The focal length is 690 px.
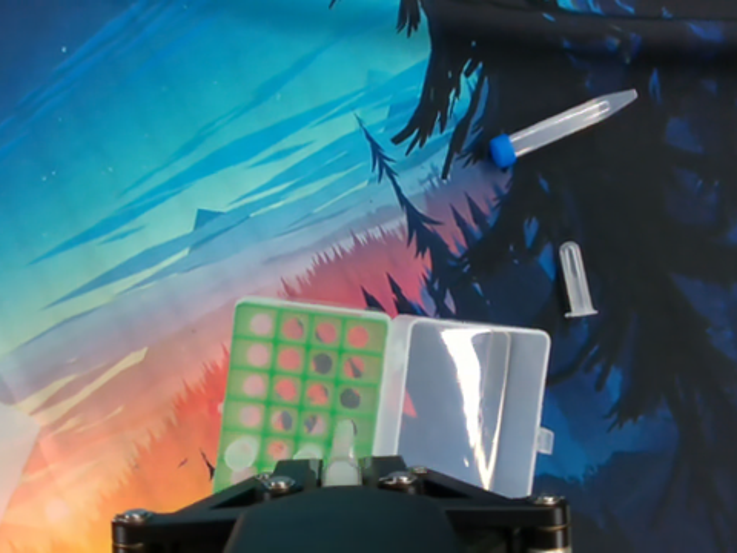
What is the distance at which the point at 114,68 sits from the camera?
1.676 ft

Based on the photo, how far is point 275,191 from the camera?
50.9cm

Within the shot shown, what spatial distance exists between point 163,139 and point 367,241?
0.169 metres

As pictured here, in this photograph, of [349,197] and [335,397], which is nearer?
[335,397]

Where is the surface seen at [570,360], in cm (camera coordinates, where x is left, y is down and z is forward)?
(-14.6, 6.0, 50.5)

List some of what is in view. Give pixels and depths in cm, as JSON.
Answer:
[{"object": "capped tube", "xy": [559, 126], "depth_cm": 49.5}]

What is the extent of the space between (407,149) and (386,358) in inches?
7.54

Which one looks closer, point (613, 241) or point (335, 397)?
point (335, 397)

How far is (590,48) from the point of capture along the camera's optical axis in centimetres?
49.0

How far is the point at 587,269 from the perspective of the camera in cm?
50.3

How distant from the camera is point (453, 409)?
1.550 feet

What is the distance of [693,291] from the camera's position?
0.502m

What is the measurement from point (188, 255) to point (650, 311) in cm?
33.8

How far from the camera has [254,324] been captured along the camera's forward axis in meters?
0.377

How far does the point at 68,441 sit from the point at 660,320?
0.444m

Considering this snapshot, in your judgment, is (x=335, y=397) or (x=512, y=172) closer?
(x=335, y=397)

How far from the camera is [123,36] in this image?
1.674ft

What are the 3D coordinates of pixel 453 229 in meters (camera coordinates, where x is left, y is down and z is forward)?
(-0.062, -0.034, 0.505)
